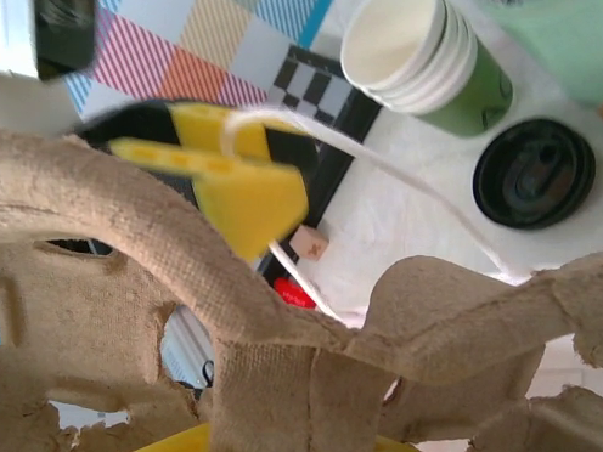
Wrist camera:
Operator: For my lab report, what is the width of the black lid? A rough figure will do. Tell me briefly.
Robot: Roughly 9cm.
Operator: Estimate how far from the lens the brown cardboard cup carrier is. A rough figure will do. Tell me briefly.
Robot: That's 7cm.
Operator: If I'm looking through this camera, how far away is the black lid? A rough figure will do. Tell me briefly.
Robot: 39cm or so.
